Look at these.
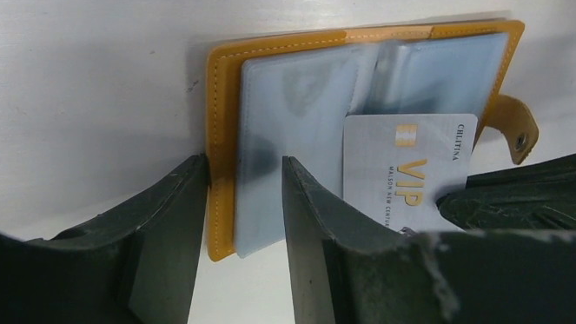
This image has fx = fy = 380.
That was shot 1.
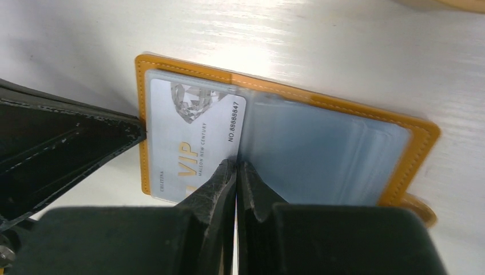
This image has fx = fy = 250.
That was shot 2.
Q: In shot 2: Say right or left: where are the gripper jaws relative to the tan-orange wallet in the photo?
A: Left.
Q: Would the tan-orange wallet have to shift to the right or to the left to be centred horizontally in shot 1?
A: Left.
